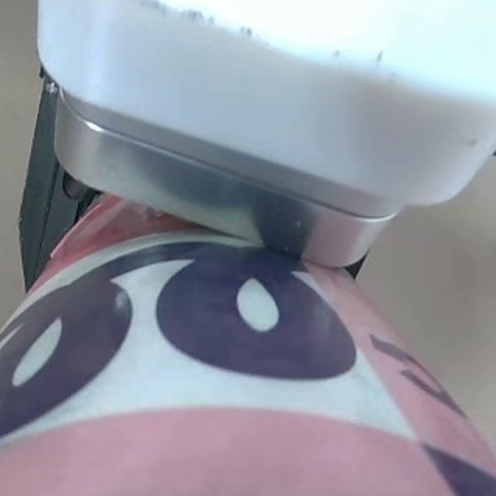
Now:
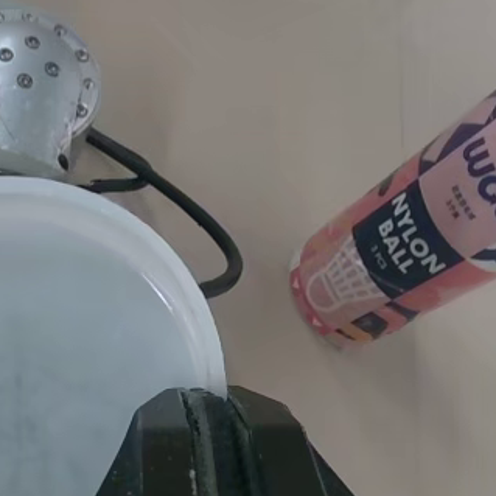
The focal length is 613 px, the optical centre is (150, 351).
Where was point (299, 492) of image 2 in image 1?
on the gripper
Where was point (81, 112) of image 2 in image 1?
moved
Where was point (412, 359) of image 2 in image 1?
out of view
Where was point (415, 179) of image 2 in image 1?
out of view
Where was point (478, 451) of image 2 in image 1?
out of view
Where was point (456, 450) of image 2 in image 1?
out of view
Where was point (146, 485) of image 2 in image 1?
on the gripper
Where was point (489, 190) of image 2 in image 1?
out of view
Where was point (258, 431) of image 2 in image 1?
on the gripper
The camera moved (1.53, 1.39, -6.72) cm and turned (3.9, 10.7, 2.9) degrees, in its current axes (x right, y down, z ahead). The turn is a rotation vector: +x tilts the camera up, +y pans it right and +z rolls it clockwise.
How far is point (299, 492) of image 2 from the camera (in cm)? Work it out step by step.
Match in image 1: it moves with the camera, so can't triangulate
Depth ≈ 6.4 cm
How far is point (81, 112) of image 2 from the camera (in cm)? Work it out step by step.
Match in image 1: it moved, so can't triangulate
Depth ≈ 22.1 cm
